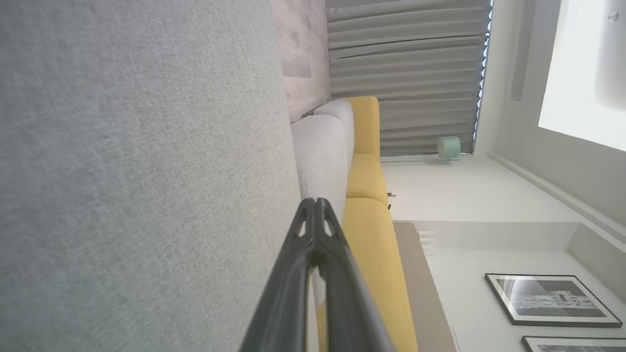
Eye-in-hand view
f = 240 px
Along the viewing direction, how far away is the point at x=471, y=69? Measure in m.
The z-distance from the camera to the point at x=471, y=69 is 3.05 metres.
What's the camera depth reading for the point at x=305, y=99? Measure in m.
In this image, the depth of the point at x=305, y=99 is roughly 2.00 metres.
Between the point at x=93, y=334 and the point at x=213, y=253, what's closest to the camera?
Of the point at x=213, y=253 and the point at x=93, y=334, the one nearer the lens is the point at x=93, y=334.
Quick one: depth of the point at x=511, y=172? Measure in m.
The depth of the point at x=511, y=172 is 2.70 metres.
